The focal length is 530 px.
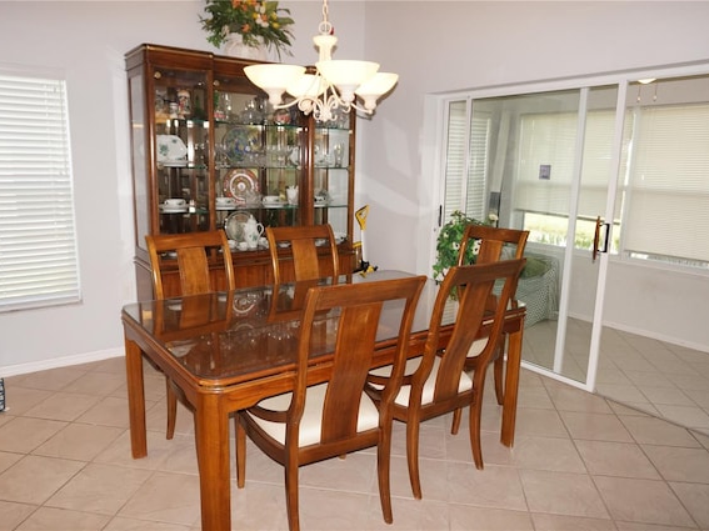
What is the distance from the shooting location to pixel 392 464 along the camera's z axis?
2.60 metres

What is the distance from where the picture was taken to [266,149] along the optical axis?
4.07m

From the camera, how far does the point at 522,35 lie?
135 inches

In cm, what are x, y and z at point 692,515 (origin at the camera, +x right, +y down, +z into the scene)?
(144, 107, 228)

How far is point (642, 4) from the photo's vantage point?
9.29 feet

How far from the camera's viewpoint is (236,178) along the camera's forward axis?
396 centimetres

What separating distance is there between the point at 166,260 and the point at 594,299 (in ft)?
9.19

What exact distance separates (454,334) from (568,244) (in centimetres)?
181

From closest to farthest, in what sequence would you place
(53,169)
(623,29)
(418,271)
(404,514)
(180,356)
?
(180,356)
(404,514)
(623,29)
(53,169)
(418,271)

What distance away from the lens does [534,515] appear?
2249 millimetres

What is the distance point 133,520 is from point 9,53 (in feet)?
9.31

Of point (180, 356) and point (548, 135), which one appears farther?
point (548, 135)

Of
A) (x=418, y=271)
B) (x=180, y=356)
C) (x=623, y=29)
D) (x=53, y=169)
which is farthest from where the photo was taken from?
(x=418, y=271)

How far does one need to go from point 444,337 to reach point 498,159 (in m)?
2.16

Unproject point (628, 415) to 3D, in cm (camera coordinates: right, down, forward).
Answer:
(165, 90, 320)

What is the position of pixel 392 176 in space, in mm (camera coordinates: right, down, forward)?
(327, -777, 4623)

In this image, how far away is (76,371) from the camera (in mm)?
3578

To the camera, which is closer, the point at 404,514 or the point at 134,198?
the point at 404,514

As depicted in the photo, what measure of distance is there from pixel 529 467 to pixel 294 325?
1381mm

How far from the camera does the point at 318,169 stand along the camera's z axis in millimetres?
4347

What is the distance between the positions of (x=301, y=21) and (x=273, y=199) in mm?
1502

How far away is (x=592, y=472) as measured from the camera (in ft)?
8.47

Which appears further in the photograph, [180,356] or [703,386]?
[703,386]
